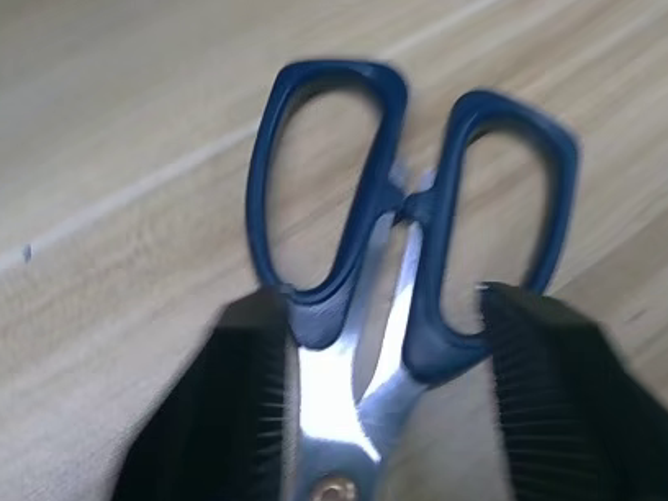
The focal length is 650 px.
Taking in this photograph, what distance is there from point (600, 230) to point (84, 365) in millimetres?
134

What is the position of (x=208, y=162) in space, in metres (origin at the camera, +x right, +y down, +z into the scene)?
(-0.033, -0.023, 0.171)

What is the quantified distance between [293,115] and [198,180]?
0.032 meters

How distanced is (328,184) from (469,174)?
0.038m

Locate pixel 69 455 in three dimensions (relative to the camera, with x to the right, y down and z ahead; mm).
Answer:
(-58, 45, 142)

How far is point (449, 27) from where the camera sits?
0.192 metres

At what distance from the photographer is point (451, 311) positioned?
0.159 m

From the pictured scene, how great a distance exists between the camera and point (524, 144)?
17.8 cm

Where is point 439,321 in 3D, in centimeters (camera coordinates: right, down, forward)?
(2.5, 1.7, 15.3)

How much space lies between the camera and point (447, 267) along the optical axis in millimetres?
163

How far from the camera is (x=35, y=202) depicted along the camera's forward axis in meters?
0.164

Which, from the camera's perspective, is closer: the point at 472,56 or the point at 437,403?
the point at 437,403

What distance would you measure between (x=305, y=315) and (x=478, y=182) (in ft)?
0.198

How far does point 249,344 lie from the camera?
0.087 metres

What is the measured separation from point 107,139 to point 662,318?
151mm

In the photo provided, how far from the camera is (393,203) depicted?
165 millimetres

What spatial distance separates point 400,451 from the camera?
0.146m

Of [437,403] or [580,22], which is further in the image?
[580,22]

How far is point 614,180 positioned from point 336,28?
0.295 feet

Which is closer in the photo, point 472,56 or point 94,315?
point 94,315

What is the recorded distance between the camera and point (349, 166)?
172 millimetres
